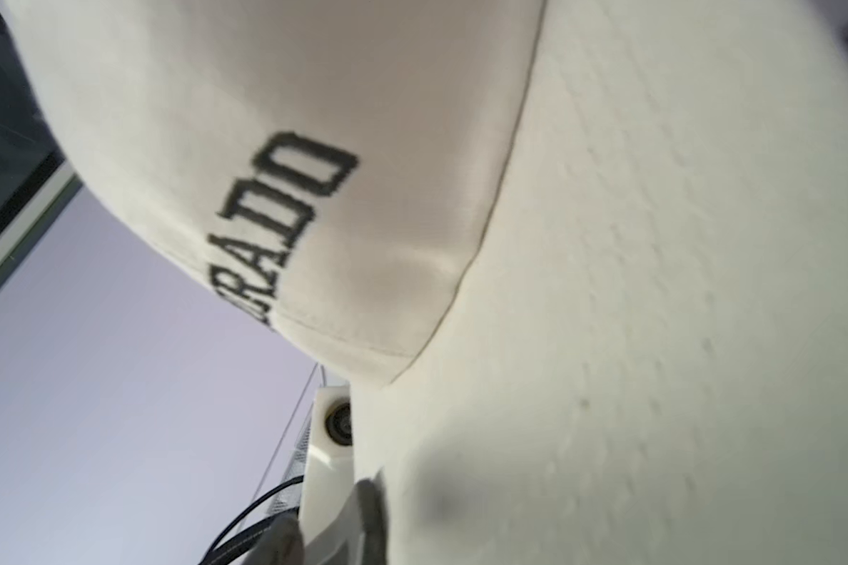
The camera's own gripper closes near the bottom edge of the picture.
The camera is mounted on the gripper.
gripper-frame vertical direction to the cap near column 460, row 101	up
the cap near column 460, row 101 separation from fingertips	78 mm
